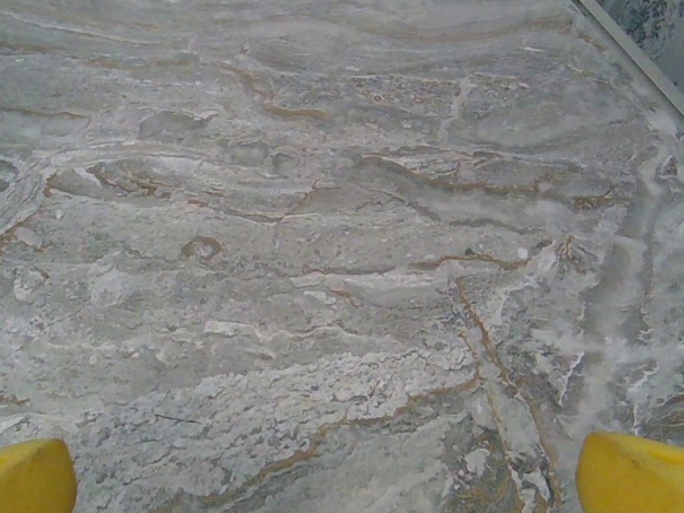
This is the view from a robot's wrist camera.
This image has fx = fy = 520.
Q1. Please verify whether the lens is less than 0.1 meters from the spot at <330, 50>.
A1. No

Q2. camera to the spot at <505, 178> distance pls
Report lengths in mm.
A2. 229

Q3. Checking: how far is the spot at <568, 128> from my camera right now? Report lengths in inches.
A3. 10.1

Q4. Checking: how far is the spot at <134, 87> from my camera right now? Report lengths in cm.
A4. 25.5

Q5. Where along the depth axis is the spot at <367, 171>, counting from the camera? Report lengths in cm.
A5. 22.6

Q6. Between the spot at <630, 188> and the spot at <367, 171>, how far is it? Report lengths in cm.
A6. 11.7

